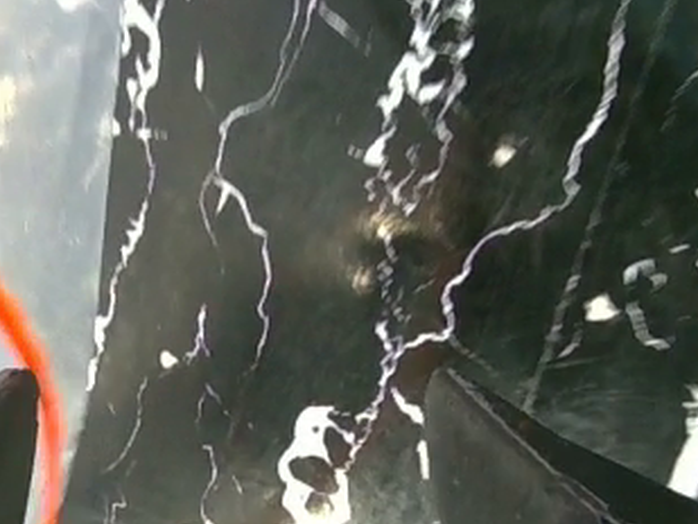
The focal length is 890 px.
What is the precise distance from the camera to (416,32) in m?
0.260

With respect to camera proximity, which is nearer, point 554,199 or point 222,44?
point 554,199

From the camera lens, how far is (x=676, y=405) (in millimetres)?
236

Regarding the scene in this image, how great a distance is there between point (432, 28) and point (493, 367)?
97 mm

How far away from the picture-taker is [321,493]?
27.1 cm

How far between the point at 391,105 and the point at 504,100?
32mm

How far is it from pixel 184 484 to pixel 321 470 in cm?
5.1

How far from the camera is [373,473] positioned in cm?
26.5

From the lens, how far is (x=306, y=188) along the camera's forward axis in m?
0.273

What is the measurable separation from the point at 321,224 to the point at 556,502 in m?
0.184

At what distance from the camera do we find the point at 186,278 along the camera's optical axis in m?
0.289

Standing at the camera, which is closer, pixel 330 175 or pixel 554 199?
pixel 554 199

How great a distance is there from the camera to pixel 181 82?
0.288m

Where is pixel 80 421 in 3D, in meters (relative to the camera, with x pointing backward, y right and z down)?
(-0.305, -0.095, 0.057)

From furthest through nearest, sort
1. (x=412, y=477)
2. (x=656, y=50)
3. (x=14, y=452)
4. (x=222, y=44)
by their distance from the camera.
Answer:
(x=222, y=44) → (x=412, y=477) → (x=656, y=50) → (x=14, y=452)

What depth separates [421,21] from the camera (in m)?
0.260

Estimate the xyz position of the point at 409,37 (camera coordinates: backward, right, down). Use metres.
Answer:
(-0.261, 0.017, -0.065)

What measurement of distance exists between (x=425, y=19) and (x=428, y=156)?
1.56 inches

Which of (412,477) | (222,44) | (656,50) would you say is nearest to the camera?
(656,50)

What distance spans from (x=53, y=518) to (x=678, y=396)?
8.37 inches

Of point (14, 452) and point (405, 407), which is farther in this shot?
point (405, 407)

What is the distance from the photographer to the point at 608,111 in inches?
9.51

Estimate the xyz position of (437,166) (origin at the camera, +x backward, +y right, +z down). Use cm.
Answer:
(-25.8, 2.4, -2.7)
